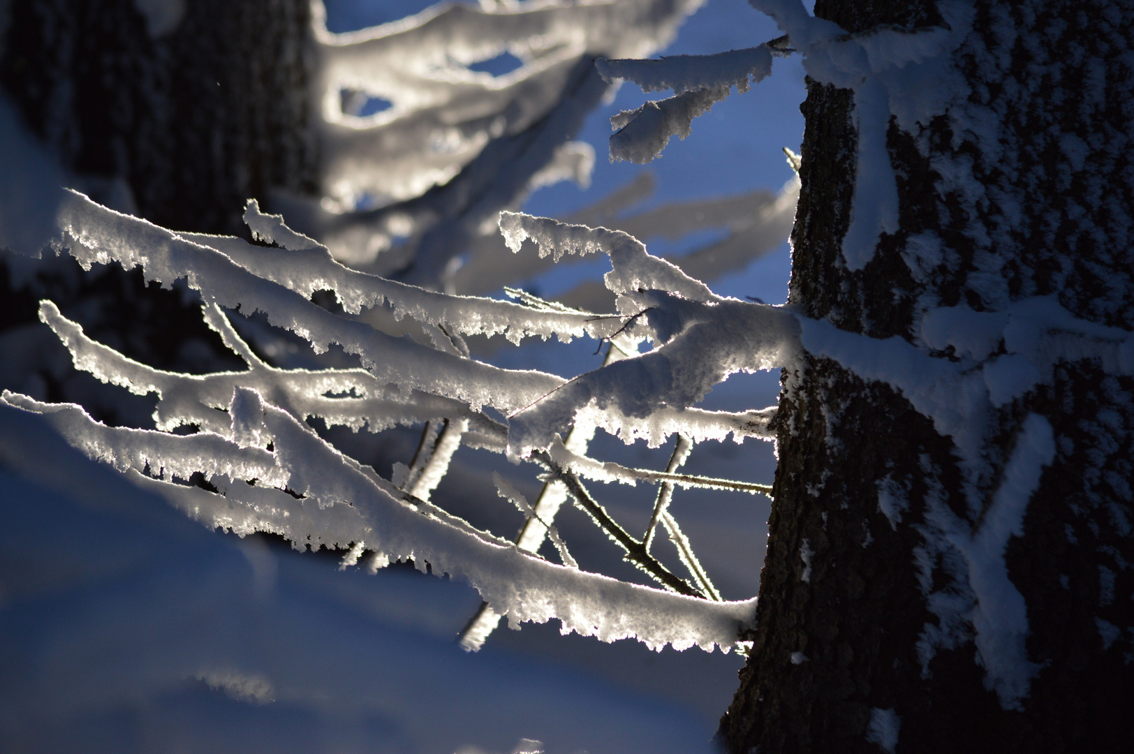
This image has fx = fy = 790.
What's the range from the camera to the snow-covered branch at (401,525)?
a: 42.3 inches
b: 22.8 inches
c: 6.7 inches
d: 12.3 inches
b
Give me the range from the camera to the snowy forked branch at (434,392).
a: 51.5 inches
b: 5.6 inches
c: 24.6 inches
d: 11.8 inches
c
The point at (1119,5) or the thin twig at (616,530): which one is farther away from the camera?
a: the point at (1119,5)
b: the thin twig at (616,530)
b
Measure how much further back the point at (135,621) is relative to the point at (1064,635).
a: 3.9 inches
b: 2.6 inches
a
